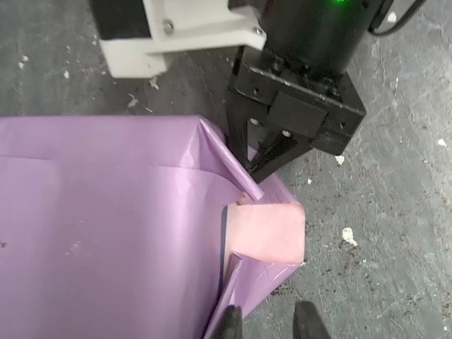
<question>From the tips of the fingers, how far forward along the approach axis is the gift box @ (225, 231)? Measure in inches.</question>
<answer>4.5</answer>
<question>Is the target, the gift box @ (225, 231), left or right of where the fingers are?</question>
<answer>left</answer>
